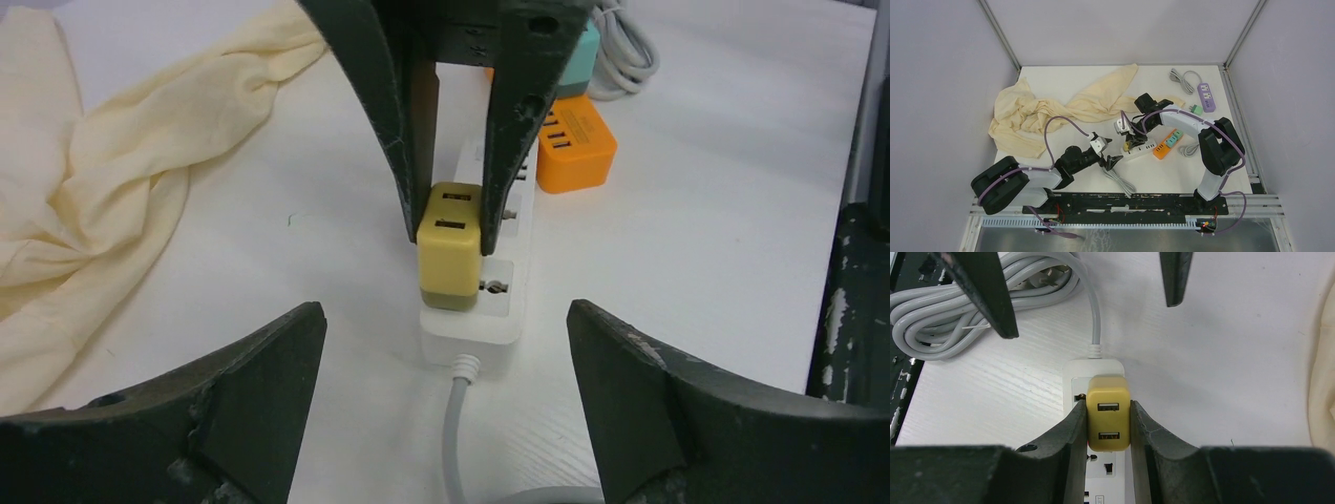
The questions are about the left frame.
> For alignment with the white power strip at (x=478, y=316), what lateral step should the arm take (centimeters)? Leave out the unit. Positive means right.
+1.4
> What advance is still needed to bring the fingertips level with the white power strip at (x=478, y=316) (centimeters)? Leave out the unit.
3.1
